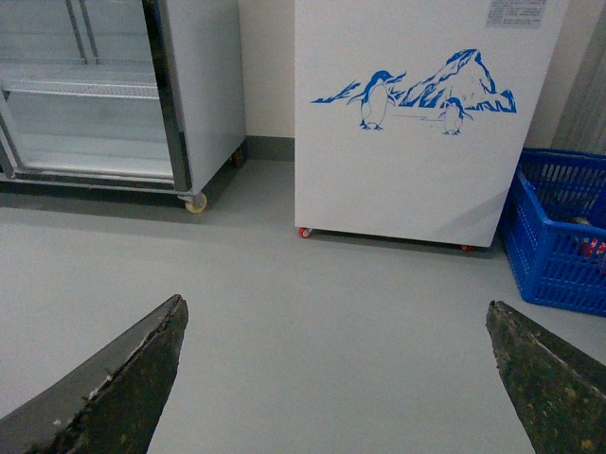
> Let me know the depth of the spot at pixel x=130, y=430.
I'd estimate 7.4 cm.
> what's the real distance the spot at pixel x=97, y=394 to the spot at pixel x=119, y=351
Approximately 1.1 cm.
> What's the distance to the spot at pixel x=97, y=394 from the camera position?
Roughly 6.4 cm from the viewpoint.
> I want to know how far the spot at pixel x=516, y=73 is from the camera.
Estimated at 70.8 cm.
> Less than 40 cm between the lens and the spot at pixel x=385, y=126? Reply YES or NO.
NO.
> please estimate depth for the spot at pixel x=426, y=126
About 78.6 cm.
